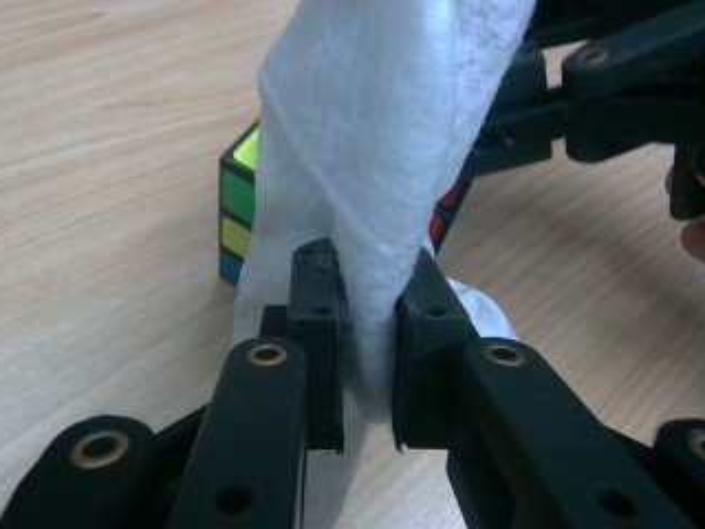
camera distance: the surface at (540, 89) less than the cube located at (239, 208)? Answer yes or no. Yes
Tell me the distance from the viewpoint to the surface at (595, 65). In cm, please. ~8.6 centimeters
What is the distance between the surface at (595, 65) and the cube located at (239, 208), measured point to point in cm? ~9.0 centimeters
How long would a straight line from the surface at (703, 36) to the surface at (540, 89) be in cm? ~2.5 centimeters
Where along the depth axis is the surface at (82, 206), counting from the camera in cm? ~15.7 centimeters
